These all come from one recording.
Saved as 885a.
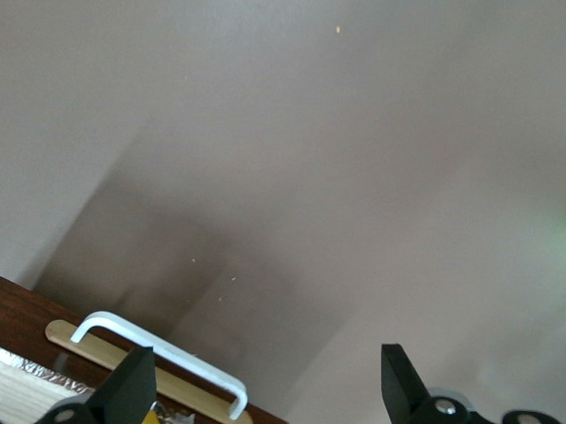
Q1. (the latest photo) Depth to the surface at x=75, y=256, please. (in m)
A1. roughly 0.448 m

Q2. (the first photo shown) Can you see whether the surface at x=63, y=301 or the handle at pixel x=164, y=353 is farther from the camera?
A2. the surface at x=63, y=301

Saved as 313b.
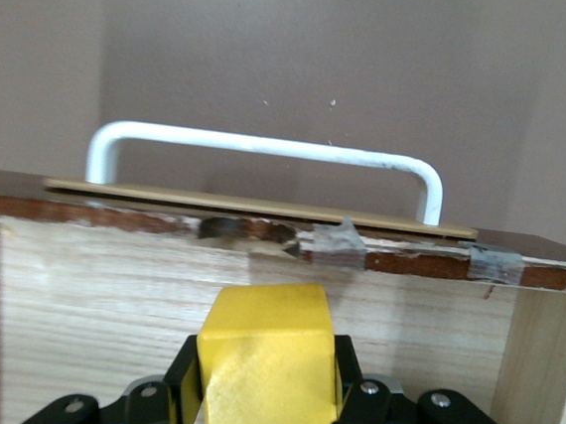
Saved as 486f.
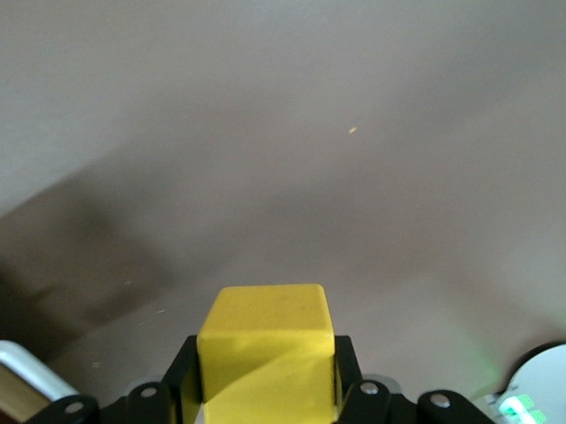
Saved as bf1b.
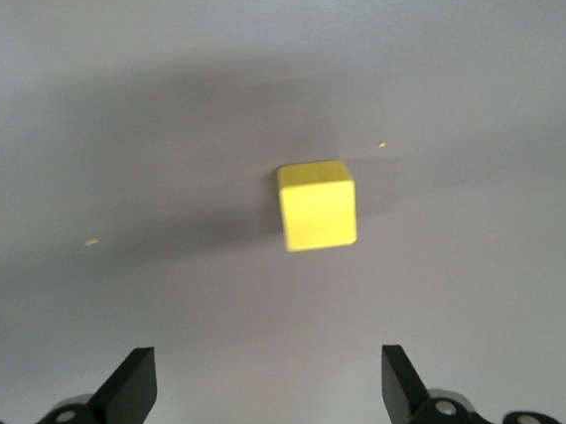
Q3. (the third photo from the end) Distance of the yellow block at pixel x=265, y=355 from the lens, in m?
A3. roughly 0.131 m

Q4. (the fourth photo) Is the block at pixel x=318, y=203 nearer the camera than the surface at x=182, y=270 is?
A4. yes

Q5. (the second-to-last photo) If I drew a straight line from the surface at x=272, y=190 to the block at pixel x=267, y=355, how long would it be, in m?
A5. roughly 0.304 m

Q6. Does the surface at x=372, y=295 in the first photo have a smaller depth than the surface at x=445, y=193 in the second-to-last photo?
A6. no

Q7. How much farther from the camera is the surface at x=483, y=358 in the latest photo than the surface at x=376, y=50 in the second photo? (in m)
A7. 0.089 m

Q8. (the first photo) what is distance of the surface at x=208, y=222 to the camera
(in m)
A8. roughly 0.456 m

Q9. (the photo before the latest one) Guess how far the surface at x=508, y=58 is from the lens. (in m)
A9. roughly 0.387 m

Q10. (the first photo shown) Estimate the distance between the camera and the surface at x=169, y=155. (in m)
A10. roughly 0.429 m

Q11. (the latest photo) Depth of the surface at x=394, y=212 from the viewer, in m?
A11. roughly 0.314 m

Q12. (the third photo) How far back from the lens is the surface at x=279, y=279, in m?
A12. roughly 0.473 m

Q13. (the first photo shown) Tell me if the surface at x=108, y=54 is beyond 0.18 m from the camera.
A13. yes

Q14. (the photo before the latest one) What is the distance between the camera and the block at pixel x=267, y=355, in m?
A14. roughly 0.130 m

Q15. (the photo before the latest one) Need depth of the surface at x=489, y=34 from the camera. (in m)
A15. roughly 0.376 m

